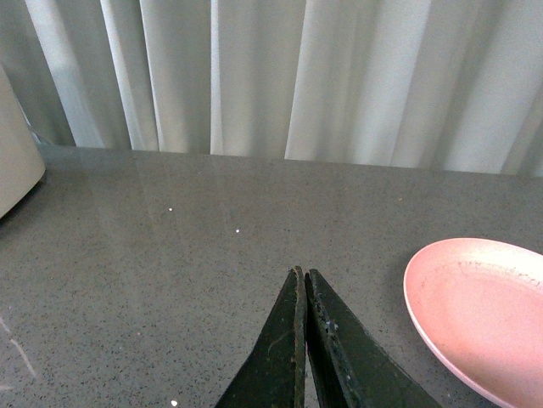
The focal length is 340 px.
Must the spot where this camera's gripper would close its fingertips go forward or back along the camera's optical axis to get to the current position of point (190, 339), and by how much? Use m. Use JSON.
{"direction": "forward", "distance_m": 0.240}

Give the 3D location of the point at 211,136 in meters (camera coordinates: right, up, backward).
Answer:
(-0.120, 0.147, -0.686)

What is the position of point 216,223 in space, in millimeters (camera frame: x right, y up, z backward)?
(-82, -21, -514)

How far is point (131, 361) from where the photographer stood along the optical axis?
321 mm

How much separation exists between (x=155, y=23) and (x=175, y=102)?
140 millimetres

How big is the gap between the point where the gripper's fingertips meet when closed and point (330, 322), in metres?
0.028

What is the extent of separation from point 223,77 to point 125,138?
28.5 centimetres

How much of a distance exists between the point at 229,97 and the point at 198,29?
12.5cm

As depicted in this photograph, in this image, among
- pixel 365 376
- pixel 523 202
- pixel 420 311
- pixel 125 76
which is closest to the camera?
pixel 365 376

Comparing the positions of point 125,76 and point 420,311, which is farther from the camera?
point 125,76

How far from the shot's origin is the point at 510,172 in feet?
2.135

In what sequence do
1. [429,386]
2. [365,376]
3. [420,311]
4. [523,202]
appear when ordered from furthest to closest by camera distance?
[523,202] > [420,311] > [429,386] > [365,376]

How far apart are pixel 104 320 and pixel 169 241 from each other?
14.1 cm

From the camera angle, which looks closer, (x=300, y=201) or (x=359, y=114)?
(x=300, y=201)

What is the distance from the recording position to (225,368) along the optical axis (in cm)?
31.5

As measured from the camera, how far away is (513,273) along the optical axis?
41.1 cm

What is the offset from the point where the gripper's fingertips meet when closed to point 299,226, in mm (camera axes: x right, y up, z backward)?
(33, -5, -405)

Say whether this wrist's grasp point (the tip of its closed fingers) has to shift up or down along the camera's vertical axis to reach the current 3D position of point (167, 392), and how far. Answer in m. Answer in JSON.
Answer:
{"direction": "down", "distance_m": 0.140}

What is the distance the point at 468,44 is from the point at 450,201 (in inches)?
10.01

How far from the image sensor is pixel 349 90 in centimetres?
61.5

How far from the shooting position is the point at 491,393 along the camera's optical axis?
0.874ft

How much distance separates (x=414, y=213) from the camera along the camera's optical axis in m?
0.533

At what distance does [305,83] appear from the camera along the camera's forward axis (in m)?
0.589

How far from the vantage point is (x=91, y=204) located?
1.835ft

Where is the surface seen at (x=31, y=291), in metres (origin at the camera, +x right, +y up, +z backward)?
(-0.283, -0.098, -0.397)

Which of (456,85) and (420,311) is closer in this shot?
(420,311)

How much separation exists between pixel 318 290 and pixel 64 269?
444mm
